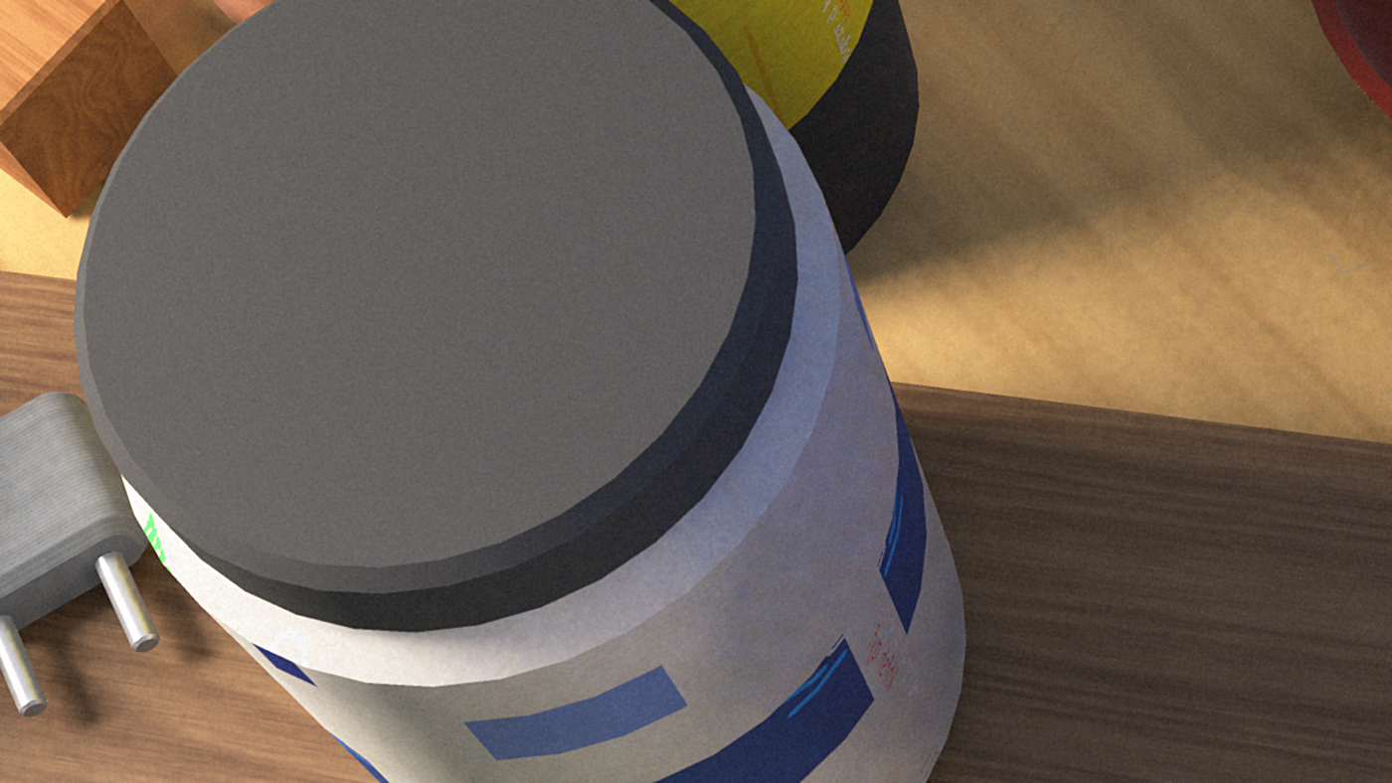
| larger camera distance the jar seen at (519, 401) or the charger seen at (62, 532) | the charger |
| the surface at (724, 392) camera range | 28.8 centimetres |
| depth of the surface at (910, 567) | 35.6 centimetres |
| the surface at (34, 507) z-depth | 43.1 centimetres |
